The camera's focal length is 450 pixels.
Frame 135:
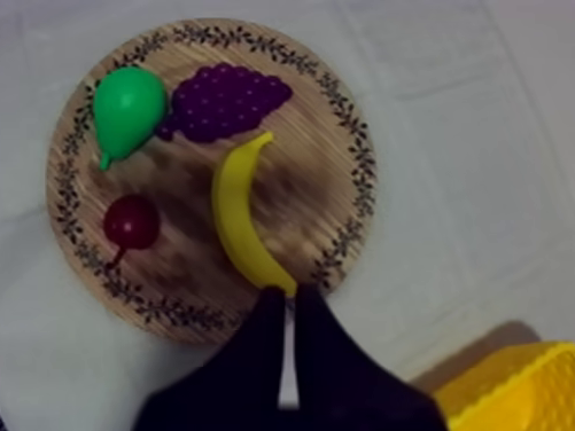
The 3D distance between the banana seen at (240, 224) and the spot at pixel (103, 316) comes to 0.149m.
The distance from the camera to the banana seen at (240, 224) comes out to 0.363m.
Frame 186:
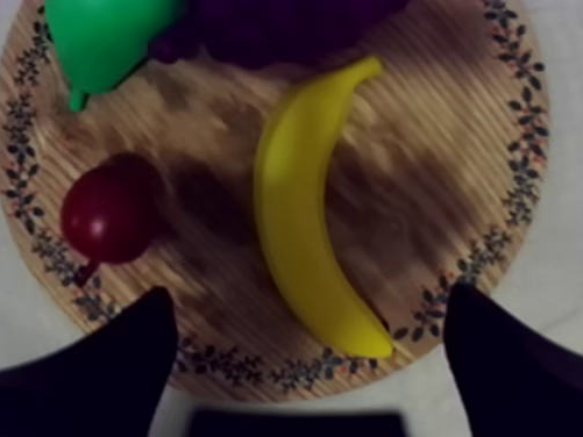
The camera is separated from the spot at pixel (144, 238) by 0.199m.
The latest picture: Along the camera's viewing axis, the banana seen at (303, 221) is 0.196m out.
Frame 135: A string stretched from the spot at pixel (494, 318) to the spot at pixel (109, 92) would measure 0.440m.
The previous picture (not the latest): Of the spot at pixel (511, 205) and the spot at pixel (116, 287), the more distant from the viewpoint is the spot at pixel (511, 205).
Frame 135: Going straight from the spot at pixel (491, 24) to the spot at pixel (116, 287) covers 0.523m.
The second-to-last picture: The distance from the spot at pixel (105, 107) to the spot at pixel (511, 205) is 0.428m.
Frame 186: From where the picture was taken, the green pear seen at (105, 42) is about 0.170m away.
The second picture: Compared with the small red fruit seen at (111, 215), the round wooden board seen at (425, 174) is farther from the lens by 0.040m.
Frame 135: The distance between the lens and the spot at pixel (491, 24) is 0.488m.
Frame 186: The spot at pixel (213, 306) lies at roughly 0.234m from the camera.
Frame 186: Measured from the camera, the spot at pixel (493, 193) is 0.222m away.
